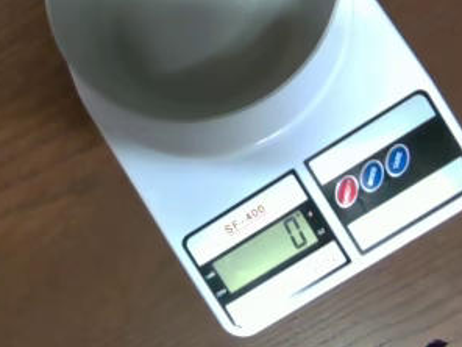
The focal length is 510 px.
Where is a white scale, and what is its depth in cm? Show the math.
Location: (284, 203)
Edges: (151, 215), (414, 55)
Span in the image = √((414 - 151)² + (215 - 55)²) = 308 px
Physical span ≈ 15.1 cm
Depth = focal length · physical span / span in the image = 510 · 15.1 / 308 = 25.0 cm
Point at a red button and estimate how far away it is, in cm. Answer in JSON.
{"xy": [347, 188], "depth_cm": 25.2}
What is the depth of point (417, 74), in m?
0.246
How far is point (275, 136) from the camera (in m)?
0.252
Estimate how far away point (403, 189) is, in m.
0.249
